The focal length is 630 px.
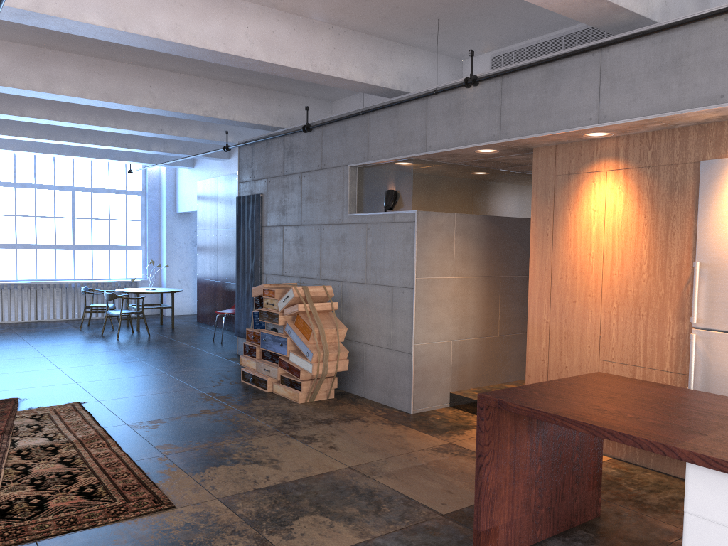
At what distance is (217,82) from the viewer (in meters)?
8.53

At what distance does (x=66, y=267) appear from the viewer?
47.0 feet

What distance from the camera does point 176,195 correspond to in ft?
49.8

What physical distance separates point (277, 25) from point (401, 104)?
1.44m

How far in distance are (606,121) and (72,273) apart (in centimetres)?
1316

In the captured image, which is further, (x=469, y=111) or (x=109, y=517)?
(x=469, y=111)

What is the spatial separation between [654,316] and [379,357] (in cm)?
309

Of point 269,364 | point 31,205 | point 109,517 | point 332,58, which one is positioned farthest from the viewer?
point 31,205

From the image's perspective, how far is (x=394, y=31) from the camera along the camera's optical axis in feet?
21.2

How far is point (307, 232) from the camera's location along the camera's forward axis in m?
8.28

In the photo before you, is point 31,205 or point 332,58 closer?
point 332,58

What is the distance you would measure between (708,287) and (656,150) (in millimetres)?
1157

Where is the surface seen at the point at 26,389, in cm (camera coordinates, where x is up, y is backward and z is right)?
(-121, -741, -428)

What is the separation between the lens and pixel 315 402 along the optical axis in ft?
23.2

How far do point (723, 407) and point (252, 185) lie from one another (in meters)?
7.67

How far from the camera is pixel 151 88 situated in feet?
26.2

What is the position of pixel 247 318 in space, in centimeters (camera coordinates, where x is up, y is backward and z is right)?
(-49, -969, -221)

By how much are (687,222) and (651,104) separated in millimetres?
954

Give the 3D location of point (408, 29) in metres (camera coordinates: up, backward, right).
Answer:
(2.61, -6.39, 0.18)

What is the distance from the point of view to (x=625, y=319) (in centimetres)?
520

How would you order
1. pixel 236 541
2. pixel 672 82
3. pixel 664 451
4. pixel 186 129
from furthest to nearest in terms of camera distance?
pixel 186 129 > pixel 672 82 > pixel 236 541 > pixel 664 451

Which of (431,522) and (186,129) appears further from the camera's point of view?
(186,129)

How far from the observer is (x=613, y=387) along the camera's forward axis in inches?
146
